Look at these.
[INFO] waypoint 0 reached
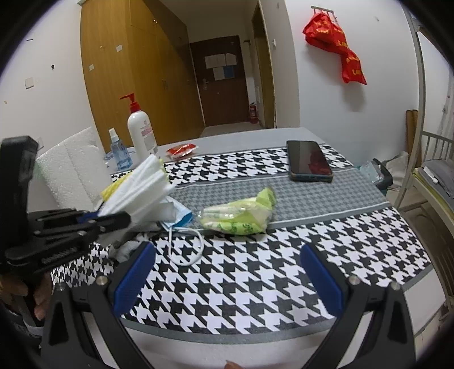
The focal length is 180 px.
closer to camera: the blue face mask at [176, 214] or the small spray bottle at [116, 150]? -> blue face mask
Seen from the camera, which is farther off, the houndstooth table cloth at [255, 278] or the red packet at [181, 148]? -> red packet
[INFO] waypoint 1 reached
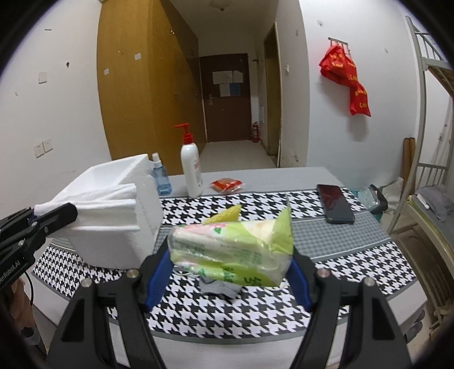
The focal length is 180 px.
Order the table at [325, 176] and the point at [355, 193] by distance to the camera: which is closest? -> table at [325, 176]
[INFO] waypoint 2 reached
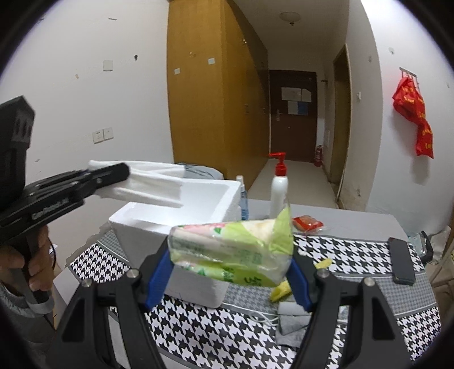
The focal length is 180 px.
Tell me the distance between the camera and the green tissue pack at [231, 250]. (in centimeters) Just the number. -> 9.4
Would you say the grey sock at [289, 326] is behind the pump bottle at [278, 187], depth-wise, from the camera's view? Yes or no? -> No.
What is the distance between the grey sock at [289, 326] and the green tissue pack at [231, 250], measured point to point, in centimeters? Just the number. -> 21.2
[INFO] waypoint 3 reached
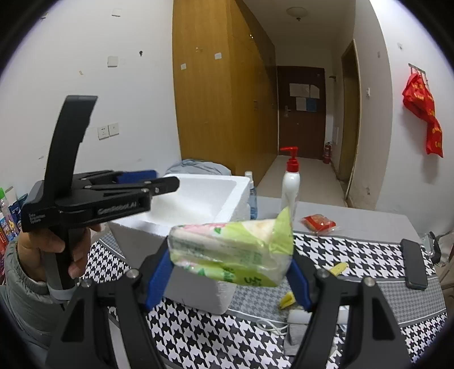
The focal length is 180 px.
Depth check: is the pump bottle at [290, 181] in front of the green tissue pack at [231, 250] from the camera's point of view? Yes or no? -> No.
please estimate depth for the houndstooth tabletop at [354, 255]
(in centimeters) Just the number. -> 29.4
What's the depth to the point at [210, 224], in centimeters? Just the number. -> 10.9
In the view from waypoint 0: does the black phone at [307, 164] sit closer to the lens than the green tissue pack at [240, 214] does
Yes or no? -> No.
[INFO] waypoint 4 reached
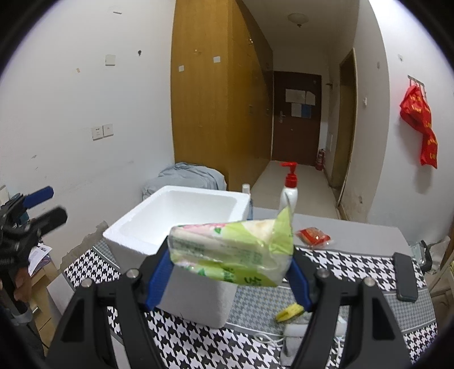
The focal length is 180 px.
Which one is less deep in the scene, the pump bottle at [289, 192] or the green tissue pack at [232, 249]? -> green tissue pack
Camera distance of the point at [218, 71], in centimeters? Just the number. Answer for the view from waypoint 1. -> 309.5
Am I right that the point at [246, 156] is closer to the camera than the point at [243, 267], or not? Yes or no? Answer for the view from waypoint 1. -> No.
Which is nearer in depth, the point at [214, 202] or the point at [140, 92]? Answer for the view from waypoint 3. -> point at [214, 202]
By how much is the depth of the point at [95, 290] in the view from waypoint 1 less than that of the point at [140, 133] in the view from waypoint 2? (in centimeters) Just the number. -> 119.7
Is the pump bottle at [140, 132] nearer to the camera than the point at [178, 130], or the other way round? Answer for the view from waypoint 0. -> pump bottle at [140, 132]
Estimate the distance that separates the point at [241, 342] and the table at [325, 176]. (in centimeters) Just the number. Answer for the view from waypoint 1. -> 55.2
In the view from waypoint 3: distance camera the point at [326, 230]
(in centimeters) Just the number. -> 36.4
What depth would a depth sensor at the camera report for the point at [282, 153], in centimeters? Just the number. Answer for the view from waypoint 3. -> 378.1
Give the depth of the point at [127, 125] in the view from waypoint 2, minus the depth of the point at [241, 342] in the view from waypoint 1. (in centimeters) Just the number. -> 95.0
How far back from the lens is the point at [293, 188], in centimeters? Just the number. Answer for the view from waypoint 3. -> 34.8
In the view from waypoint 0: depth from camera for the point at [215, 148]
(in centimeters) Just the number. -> 43.6
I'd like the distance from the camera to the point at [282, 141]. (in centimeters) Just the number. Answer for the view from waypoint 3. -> 364.6
